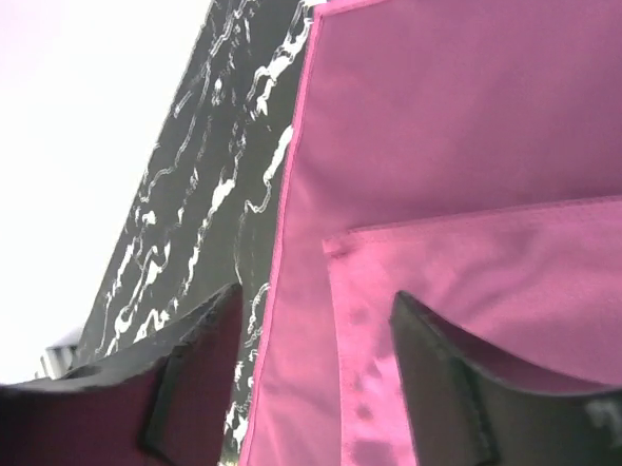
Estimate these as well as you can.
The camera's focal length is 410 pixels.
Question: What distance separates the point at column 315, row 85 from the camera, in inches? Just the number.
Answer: 9.8

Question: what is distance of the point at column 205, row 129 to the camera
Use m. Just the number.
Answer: 0.322

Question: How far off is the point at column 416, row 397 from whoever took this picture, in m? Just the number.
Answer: 0.108

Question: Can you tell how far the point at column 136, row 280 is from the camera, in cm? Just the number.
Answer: 37.5

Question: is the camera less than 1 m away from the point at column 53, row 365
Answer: yes

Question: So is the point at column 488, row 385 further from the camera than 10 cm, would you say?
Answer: no

